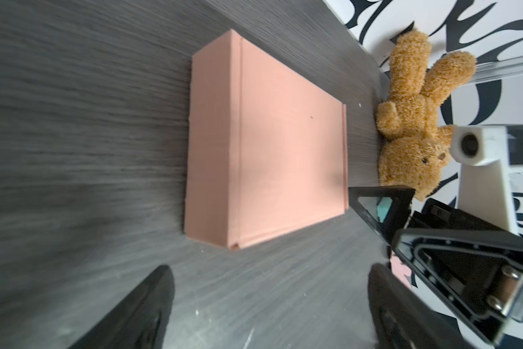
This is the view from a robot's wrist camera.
- The teddy bear stays where it is. Does the orange box @ [267, 163] need to be moved left or right to reach it?
- right
- Is the teddy bear supposed to come closer to the camera or go farther from the camera to get to the orange box @ [267, 163]?
- closer
- Does the orange box @ [267, 163] measure narrower than 140mm? Yes or no?
- yes
